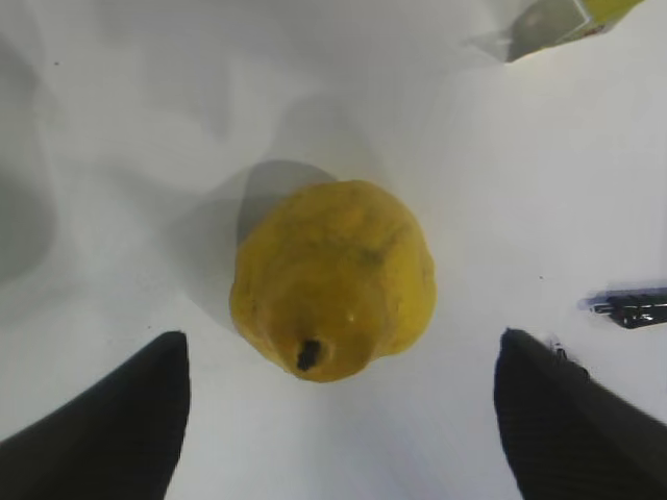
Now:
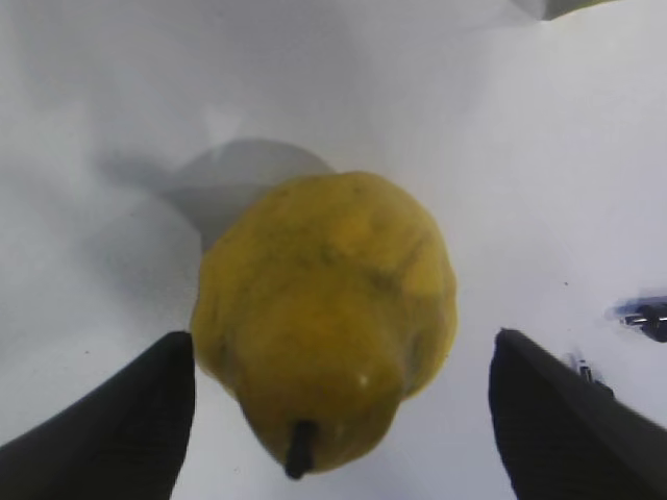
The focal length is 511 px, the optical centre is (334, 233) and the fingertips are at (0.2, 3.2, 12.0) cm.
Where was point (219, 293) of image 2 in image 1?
[251, 269]
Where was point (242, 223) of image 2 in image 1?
[267, 219]
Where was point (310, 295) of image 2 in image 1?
[315, 263]
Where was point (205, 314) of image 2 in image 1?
[242, 285]
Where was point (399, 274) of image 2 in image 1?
[382, 251]
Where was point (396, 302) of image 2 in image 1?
[379, 269]
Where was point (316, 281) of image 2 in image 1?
[320, 254]
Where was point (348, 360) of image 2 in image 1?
[341, 301]
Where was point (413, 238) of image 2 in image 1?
[394, 226]
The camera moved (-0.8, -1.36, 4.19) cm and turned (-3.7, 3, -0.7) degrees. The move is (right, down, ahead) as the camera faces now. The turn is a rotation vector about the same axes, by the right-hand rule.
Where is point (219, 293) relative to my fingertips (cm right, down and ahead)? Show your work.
In image 1: (251, 269)
Lens distortion: small
Corrected for the turn = (251, 269) rotated by (3.7, -3, 0.7) degrees = (223, 235)
Shift in y = 235 − 293 = -58 px
Pixels from centre = 235 − 233 = 2 px
Depth = (focal length × move down − pixels from centre × move ahead) / shift = (511 × (-1.36) − 2 × 4.19) / (-58) = (-694.96 − 8.38) / (-58) = -703.34 / (-58) = 12.1 cm
Right of the camera = (x − centre x) × depth / focal length = (219 − 334) × 12.1 / 511 = -2.7 cm
Down from the camera = (y − centre y) × depth / focal length = (293 − 233) × 12.1 / 511 = 1.4 cm
Offset = (right, down, depth) − fingertips = (-2.7, 1.4, 12.1) − (0.2, 3.2, 12.0) = (-2.9, -1.8, 0.1) cm
Between the fingers? maybe
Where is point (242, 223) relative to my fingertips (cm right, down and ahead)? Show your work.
In image 1: (267, 219)
Lens distortion: small
Corrected for the turn = (267, 219) rotated by (3.7, -3, 0.7) degrees = (240, 185)
Shift in y = 185 − 223 = -38 px
Pixels from centre = 185 − 233 = -48 px
Depth = (focal length × move down − pixels from centre × move ahead) / shift = (511 × (-1.36) − (-48) × 4.19) / (-38) = (-694.96 − (-201.12)) / (-38) = -493.84 / (-38) = 13.0 cm
Right of the camera = (x − centre x) × depth / focal length = (242 − 334) × 13.0 / 511 = -2.3 cm
Down from the camera = (y − centre y) × depth / focal length = (223 − 233) × 13.0 / 511 = -0.3 cm
Offset = (right, down, depth) − fingertips = (-2.3, -0.3, 13.0) − (0.2, 3.2, 12.0) = (-2.5, -3.5, 1.0) cm
Between the fingers? no
